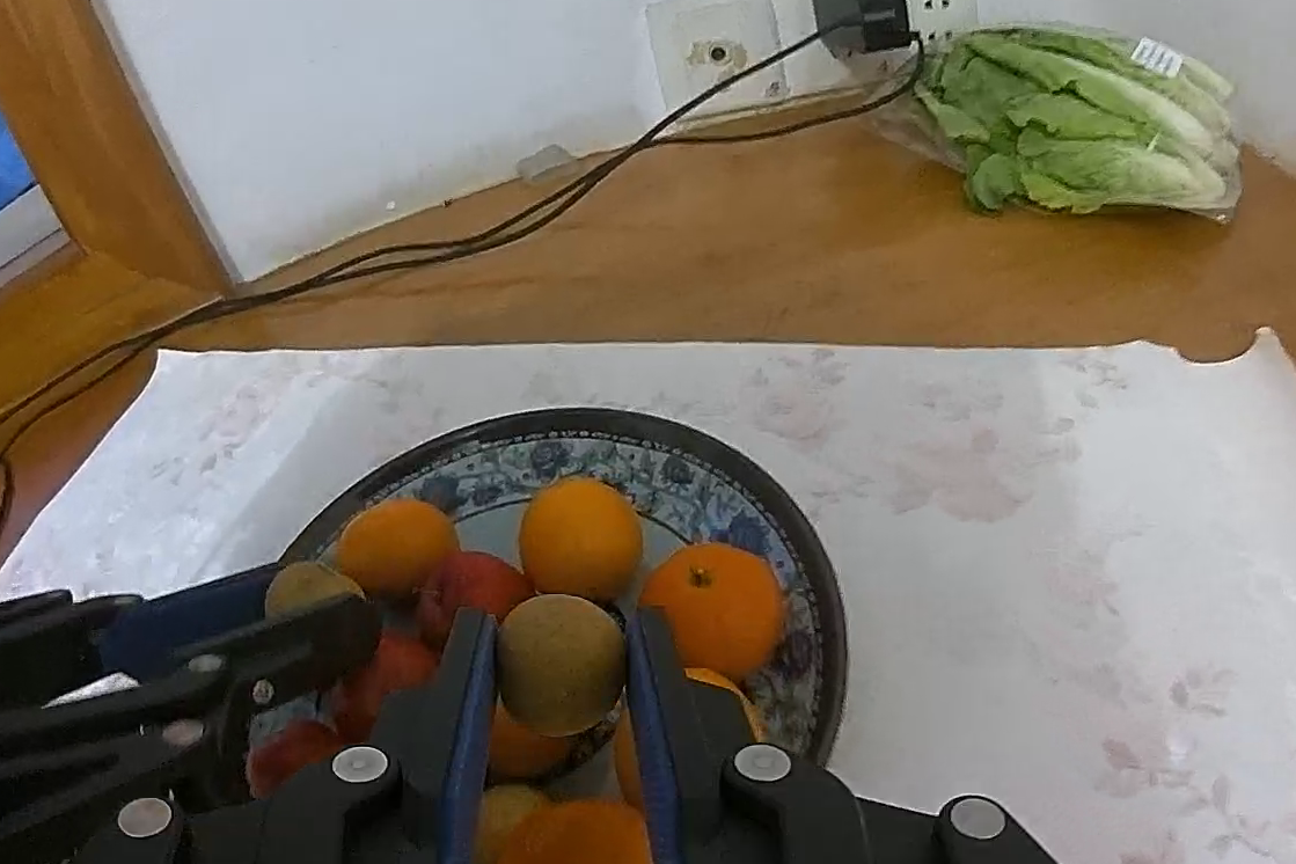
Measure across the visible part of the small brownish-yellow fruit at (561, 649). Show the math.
True span ≈ 2.4 cm
Edges: (561, 595), (561, 737)
Apparent span = 737 - 595 = 142 px
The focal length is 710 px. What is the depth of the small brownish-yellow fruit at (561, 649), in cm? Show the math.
Distance = focal length × true span / apparent span = 710 × 2.4 / 142 = 12.0 cm
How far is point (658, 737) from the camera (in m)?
0.085
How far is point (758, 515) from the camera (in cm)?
19.5
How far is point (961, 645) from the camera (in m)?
0.162
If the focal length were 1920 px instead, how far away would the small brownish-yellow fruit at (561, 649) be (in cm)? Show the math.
Distance = focal length × true span / apparent span = 1920 × 2.4 / 142 = 32.5 cm
